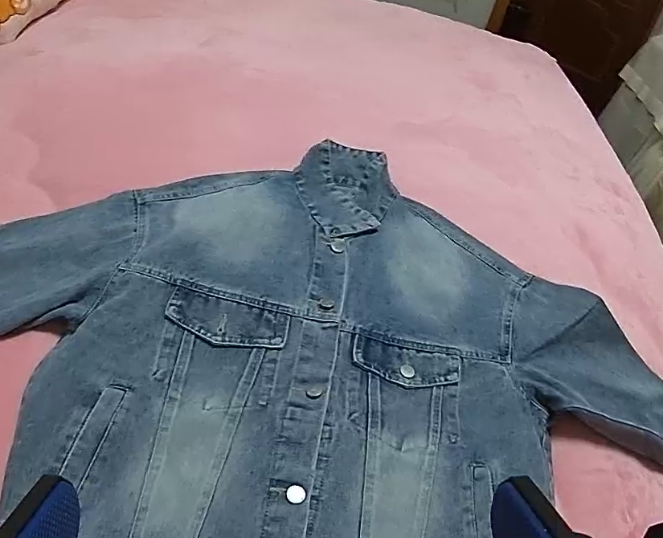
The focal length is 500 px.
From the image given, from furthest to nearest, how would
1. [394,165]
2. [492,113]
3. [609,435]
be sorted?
[492,113], [394,165], [609,435]

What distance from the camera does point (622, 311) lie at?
2.232 feet

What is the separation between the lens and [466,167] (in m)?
0.85

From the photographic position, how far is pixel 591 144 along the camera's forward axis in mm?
1072

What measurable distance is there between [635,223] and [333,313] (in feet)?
2.30

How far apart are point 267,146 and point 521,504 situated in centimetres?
72.7

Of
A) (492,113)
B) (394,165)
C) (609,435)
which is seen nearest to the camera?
(609,435)

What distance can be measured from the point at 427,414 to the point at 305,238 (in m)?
0.26

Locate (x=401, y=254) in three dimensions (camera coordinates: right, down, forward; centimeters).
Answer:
(8.9, -1.9, 62.9)

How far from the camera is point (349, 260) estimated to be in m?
0.60

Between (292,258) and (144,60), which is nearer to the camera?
(292,258)

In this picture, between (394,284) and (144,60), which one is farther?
(144,60)

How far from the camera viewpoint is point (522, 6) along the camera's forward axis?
2453 mm

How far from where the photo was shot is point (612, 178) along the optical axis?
0.97m

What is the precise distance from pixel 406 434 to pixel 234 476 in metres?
0.17

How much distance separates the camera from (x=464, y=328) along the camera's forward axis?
56.8 cm

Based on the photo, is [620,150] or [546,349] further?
[620,150]

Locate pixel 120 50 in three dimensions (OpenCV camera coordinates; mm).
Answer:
(-439, -494, 941)

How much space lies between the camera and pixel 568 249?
0.76 meters

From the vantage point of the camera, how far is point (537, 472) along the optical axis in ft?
1.48

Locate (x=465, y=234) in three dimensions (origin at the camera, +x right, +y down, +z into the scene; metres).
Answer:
(0.188, -0.051, 0.679)

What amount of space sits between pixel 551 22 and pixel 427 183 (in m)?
2.47

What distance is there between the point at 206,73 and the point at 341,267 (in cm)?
56.2
